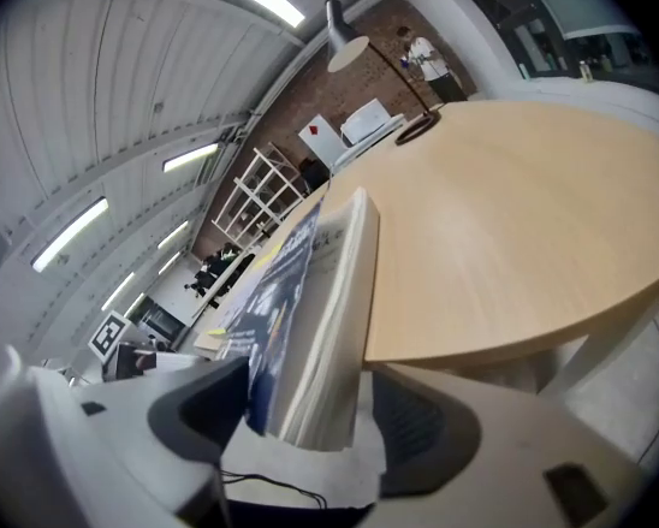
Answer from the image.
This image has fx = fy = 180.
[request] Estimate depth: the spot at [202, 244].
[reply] roughly 558.6 centimetres
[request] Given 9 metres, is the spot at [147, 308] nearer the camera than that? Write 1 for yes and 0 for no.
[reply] 1
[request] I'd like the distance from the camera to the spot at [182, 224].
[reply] roughly 441.6 centimetres
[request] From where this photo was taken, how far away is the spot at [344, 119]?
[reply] roughly 298.8 centimetres
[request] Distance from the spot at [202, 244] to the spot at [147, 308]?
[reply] roughly 301.5 centimetres
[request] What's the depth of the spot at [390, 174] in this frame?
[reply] roughly 34.6 centimetres
